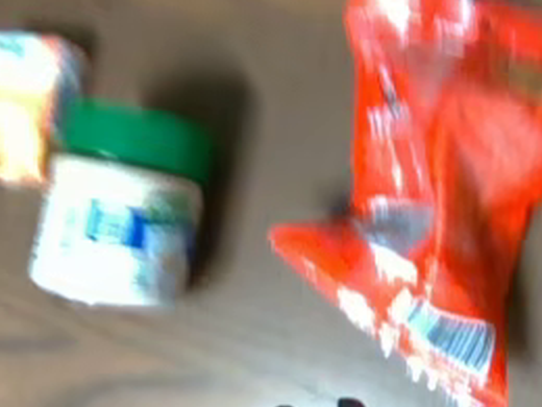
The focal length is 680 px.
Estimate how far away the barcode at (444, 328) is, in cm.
24.6
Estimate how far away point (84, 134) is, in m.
0.28
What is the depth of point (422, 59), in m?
0.27
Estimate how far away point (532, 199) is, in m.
0.27
